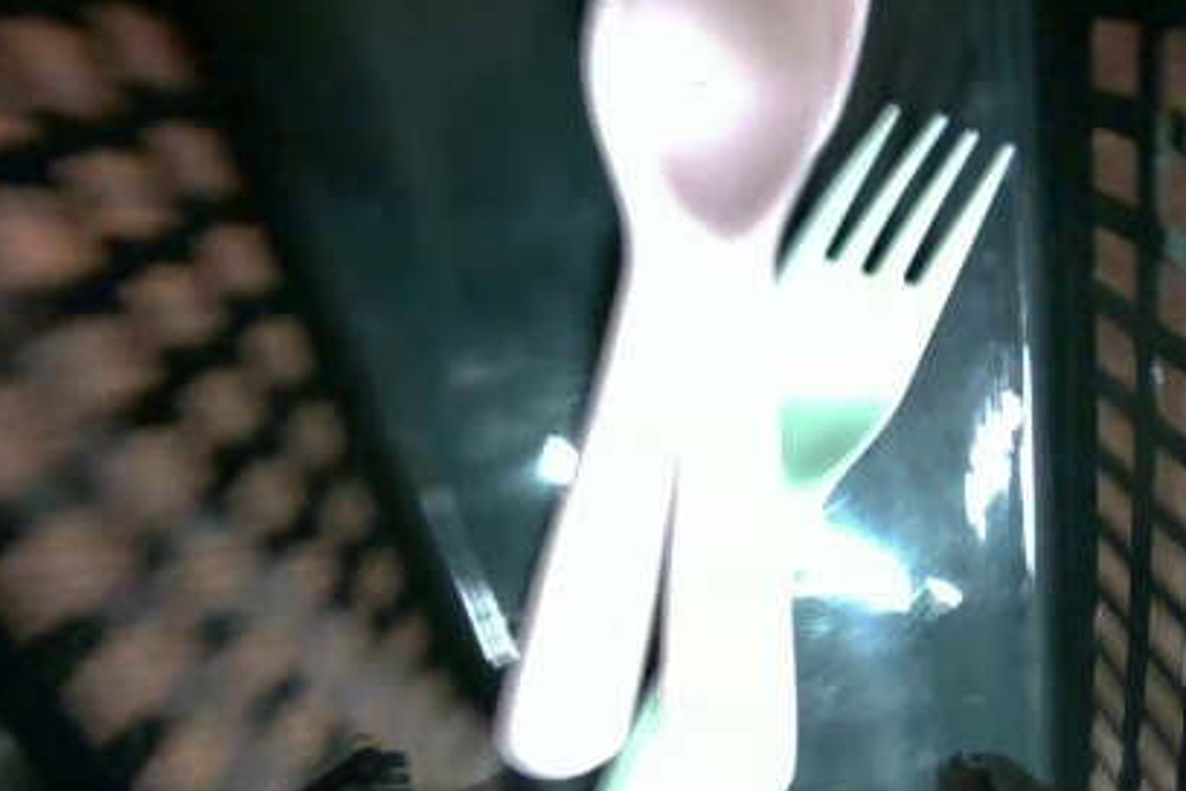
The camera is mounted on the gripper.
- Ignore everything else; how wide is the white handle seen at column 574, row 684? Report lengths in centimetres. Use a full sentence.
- A gripper closing on the white handle seen at column 574, row 684 needs an opening of about 1.8cm.
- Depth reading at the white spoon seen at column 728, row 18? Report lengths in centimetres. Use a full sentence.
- The white spoon seen at column 728, row 18 has a depth from the camera of 11.5cm.
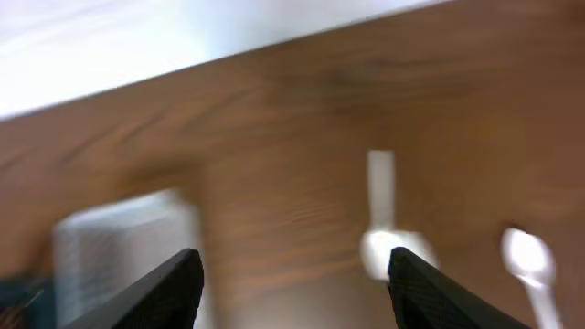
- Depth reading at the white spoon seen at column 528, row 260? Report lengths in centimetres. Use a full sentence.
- The white spoon seen at column 528, row 260 has a depth from the camera of 36.4cm.
